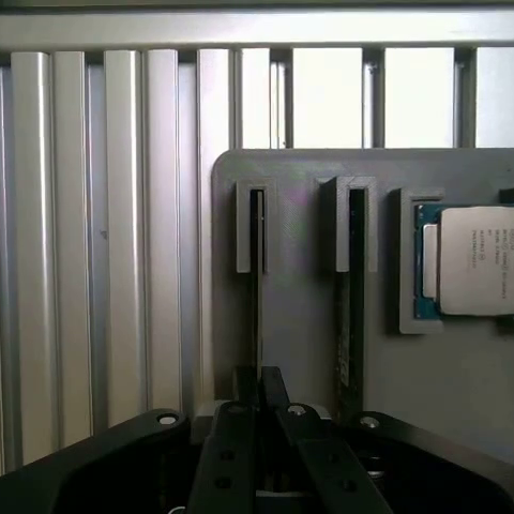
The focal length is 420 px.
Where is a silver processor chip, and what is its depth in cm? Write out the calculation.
Location: (484, 260)
Endpoints: (487, 206), (487, 315)
Size in the image = 315 − 206 = 109 px
Actual size ≈ 4.3 cm
Distance = focal length × actual size / size in the image = 420 × 4.3 / 109 = 16.6 cm
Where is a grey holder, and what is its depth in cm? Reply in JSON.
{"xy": [299, 321], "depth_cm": 18.0}
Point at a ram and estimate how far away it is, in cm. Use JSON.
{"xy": [259, 281], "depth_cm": 16.4}
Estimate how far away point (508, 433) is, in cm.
18.0
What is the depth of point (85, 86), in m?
0.18
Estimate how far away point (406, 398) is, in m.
0.18
